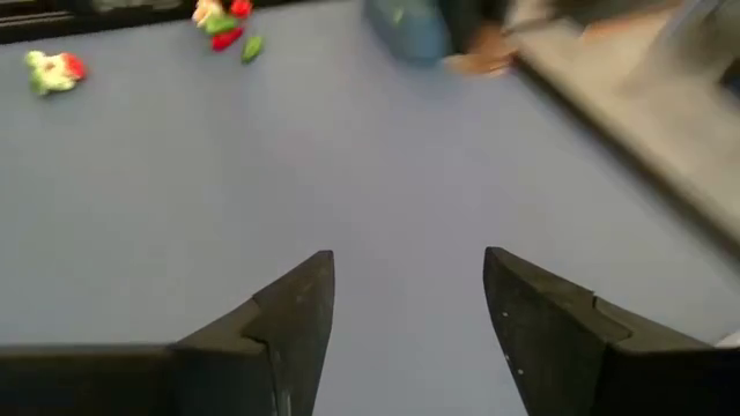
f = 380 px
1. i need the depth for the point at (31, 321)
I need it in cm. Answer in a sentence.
The point at (31, 321) lies at roughly 27.2 centimetres from the camera.
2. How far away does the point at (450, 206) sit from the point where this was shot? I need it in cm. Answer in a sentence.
The point at (450, 206) is at a depth of 37.8 centimetres.
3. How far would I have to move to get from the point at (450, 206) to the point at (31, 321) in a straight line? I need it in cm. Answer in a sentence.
A straight line from the point at (450, 206) to the point at (31, 321) would be 35.5 centimetres long.
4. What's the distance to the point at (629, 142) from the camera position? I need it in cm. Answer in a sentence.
Seen from the camera, the point at (629, 142) lies at a depth of 45.4 centimetres.
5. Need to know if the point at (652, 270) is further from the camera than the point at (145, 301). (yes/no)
yes
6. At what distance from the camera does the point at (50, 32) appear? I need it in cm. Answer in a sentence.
In camera coordinates, the point at (50, 32) has a depth of 45.7 centimetres.
